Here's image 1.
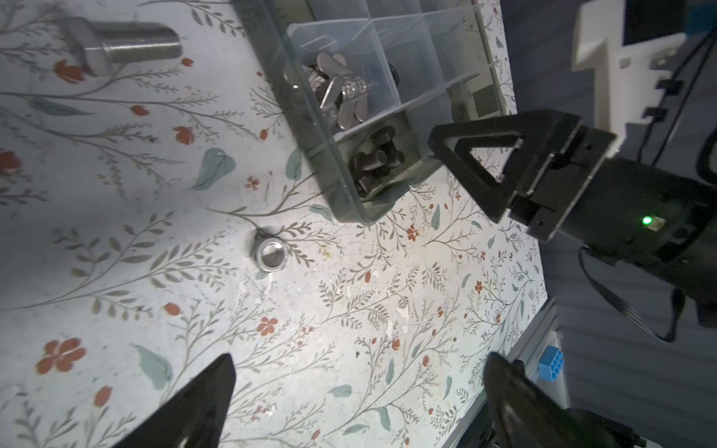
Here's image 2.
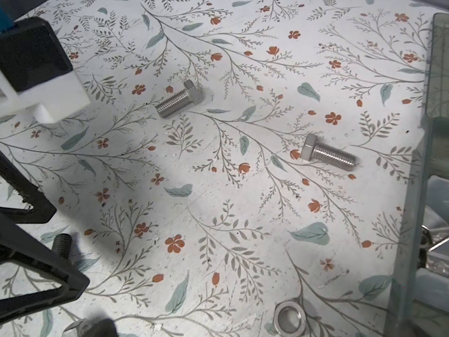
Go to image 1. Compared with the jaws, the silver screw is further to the left in the image.
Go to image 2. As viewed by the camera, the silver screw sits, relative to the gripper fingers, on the right.
